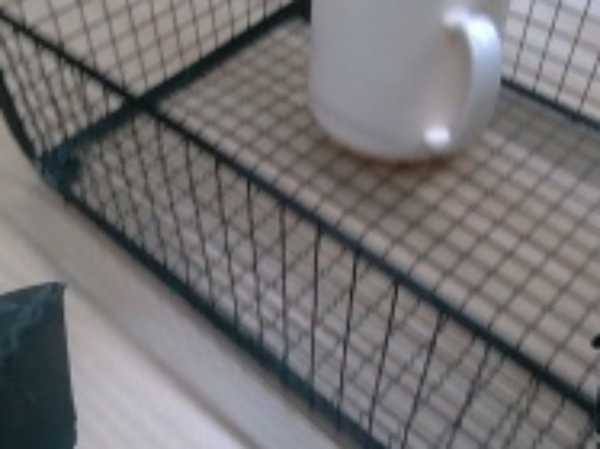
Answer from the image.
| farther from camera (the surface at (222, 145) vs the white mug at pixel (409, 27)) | the surface at (222, 145) |
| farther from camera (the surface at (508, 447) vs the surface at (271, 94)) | the surface at (271, 94) |
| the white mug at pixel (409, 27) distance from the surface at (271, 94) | 12.3 centimeters |
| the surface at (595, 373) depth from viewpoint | 25.9 centimeters |
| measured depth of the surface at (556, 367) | 26.1 centimeters |
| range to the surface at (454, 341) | 27.0 centimeters |
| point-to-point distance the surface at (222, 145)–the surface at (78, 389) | 14.2 centimeters |
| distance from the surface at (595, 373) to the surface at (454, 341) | 5.2 centimeters |
